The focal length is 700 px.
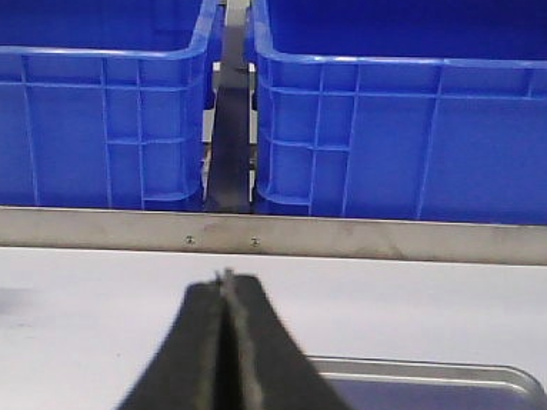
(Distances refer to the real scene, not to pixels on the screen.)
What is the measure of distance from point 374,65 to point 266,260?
0.185 m

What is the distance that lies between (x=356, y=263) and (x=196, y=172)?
156mm

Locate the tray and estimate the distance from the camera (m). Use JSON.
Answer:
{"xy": [502, 386], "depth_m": 0.460}

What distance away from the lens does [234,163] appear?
0.679 metres

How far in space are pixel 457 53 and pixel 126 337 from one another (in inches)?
21.49

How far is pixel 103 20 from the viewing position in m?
0.810

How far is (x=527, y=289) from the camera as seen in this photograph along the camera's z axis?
58.4cm

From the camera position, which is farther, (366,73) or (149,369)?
(366,73)

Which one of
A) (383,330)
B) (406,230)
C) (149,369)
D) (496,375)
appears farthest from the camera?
(406,230)

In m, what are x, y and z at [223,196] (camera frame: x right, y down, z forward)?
(-0.044, -0.007, 0.622)

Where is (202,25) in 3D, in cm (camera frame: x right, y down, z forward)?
(-6.2, -15.6, 59.9)

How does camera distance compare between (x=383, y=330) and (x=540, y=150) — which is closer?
(x=383, y=330)

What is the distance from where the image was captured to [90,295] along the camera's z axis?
535 mm

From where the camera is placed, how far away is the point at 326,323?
0.521 metres

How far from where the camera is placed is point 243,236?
0.606 m

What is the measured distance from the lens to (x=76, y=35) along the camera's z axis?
81.7cm

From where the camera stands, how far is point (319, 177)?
0.593 meters

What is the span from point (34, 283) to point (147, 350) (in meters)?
0.128
